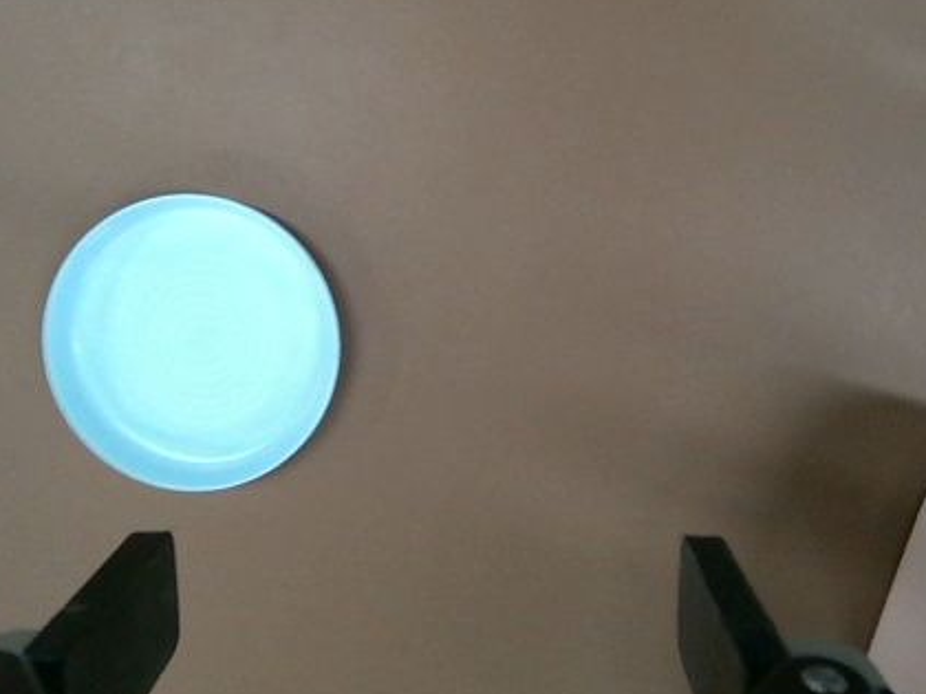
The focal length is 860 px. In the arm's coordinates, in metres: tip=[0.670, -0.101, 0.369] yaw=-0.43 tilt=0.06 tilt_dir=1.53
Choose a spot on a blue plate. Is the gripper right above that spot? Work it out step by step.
Blue plate: pixel (192, 338)
Going straight down, the gripper lands at: (479, 337)
Gap right in the picture ≈ -0.181 m
Gap up in the picture ≈ 0.004 m
Picture right, in the arm's axes = (cos(yaw), sin(yaw)) = (cos(-0.43), sin(-0.43)) = (0.909, -0.417)
Picture up, in the arm's axes = (-sin(yaw), cos(yaw)) = (0.417, 0.909)
Move = gap right × picture right + gap up × picture up = -0.181 × (0.909, -0.417) + 0.004 × (0.417, 0.909) = (-0.163, 0.079) m
Goal = tip + move = (0.670, -0.101) + (-0.163, 0.079) = (0.507, -0.022) m
Length of the move = √((-0.163)² + 0.079²) = 0.181 m
Lined up (within 0.02 m)? 0.181 ≥ 0.02, so no
